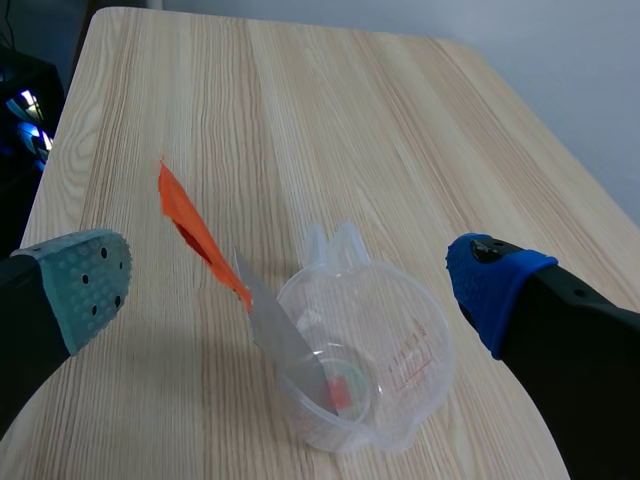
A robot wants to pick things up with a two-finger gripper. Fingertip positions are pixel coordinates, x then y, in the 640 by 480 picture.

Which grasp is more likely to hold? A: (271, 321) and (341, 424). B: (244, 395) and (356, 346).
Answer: B

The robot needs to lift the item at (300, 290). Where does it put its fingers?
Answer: [[247, 286], [357, 351]]

